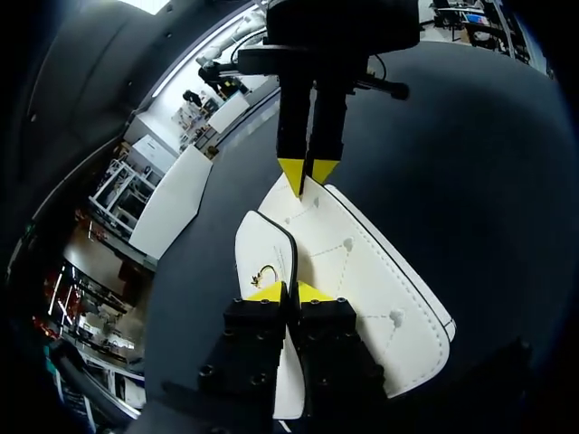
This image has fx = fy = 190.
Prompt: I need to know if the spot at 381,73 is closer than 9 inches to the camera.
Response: nope

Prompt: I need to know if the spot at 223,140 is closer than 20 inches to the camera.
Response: nope

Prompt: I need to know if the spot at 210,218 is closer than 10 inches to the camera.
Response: nope

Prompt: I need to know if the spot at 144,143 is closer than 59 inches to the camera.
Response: nope

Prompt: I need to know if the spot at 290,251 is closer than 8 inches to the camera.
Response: yep

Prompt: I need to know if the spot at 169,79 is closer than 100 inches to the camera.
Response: nope

